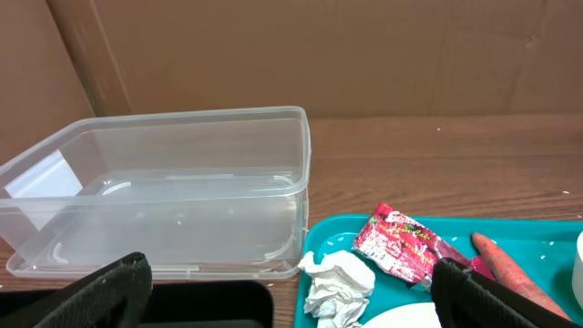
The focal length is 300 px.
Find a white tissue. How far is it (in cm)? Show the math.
Pixel: (342, 277)
Edges: (310, 289), (372, 289)
Apparent span = 372 − 310 = 62 px
Actual span ≈ 5.0 cm
Depth = focal length × actual span / apparent span = 300 × 5.0 / 62 = 24.2 cm
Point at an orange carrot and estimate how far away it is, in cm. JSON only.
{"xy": [511, 276], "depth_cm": 24.8}
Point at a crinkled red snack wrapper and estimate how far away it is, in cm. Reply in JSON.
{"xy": [395, 240], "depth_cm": 29.2}
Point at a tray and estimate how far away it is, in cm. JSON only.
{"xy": [539, 241], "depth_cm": 30.2}
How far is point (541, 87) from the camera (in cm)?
54.8
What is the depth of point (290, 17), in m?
0.533
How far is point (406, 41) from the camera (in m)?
0.530
